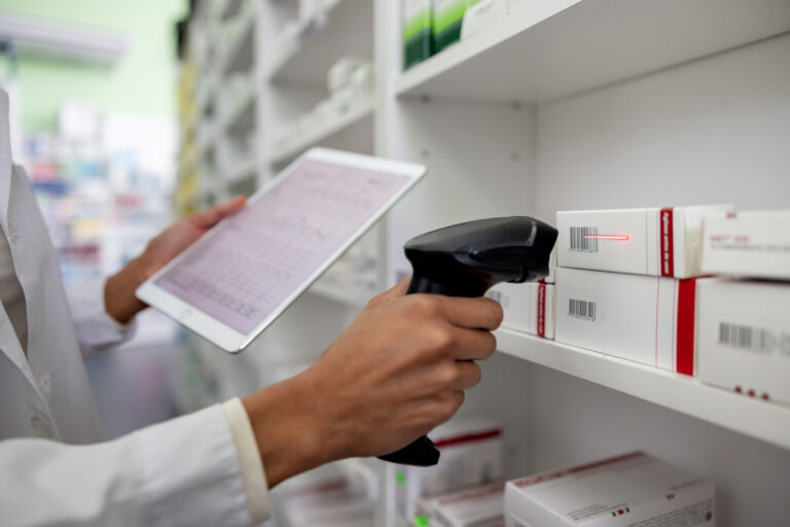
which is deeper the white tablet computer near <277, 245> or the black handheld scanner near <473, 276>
the white tablet computer
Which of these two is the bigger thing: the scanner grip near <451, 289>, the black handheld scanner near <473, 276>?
the black handheld scanner
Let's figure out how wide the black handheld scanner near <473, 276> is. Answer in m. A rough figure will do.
0.07 m
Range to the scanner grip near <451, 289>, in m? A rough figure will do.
0.36 m
